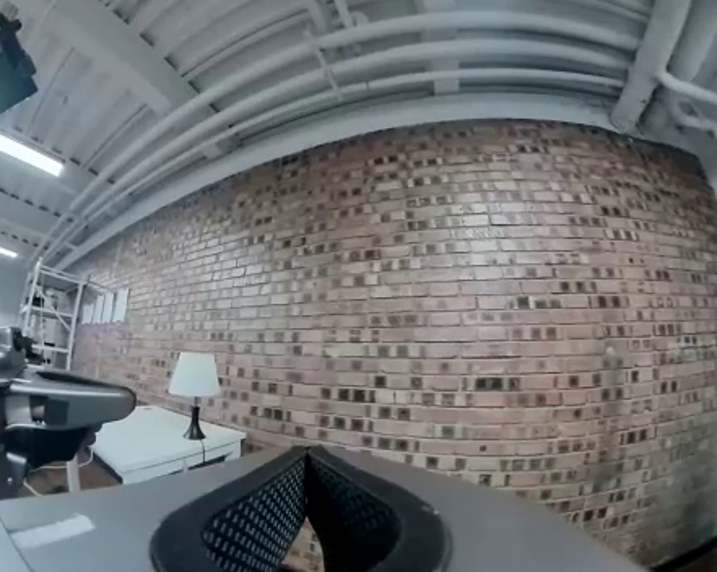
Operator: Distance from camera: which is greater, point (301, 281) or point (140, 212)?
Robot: Point (140, 212).
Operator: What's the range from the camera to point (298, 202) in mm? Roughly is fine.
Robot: About 1316 mm.
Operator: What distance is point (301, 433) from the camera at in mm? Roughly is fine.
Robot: About 909 mm.
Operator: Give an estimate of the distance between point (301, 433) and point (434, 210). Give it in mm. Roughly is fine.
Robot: About 1147 mm.
